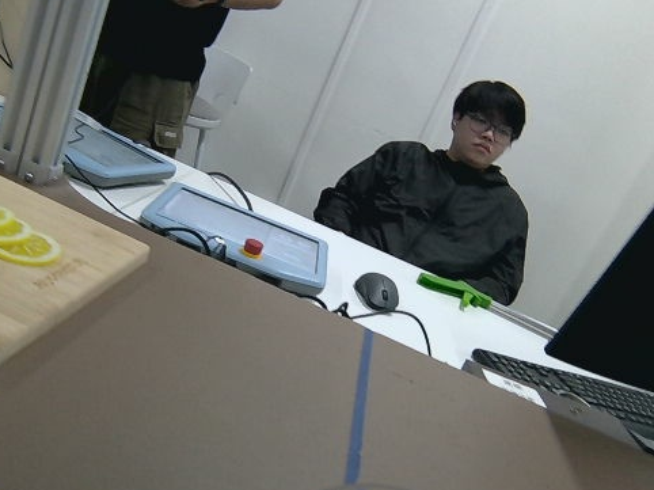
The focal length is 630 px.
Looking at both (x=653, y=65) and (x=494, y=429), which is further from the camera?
(x=653, y=65)

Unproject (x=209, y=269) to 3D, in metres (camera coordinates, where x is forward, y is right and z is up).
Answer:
(0.647, -0.122, -0.025)

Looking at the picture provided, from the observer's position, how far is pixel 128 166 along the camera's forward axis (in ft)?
3.570

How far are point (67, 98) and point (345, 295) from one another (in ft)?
1.853

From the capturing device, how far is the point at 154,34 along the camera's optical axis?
158.9 centimetres

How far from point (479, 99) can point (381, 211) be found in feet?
1.373

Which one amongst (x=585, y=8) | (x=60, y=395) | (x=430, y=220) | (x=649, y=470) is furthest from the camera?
(x=585, y=8)

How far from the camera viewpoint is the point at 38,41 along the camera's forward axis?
1.979ft

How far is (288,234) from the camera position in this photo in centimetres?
111.2

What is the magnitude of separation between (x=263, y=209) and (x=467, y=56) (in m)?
1.472

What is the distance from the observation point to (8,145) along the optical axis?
63.6 cm

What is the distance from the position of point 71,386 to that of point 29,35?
14.97 inches

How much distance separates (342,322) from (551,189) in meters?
2.118

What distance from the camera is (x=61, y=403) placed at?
1.232 ft

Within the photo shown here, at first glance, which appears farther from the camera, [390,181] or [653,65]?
[653,65]

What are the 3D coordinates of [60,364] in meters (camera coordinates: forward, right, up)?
(0.409, -0.177, -0.079)

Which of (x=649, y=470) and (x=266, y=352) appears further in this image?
(x=649, y=470)

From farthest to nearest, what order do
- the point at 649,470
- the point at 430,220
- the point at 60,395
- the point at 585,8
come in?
the point at 585,8, the point at 430,220, the point at 649,470, the point at 60,395

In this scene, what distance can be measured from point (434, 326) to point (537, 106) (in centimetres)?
167.0

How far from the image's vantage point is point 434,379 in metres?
0.632

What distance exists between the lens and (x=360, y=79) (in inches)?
98.81

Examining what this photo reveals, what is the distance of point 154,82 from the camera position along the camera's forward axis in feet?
5.340

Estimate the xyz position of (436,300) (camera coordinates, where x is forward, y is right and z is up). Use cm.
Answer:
(122.7, 21.3, -10.9)
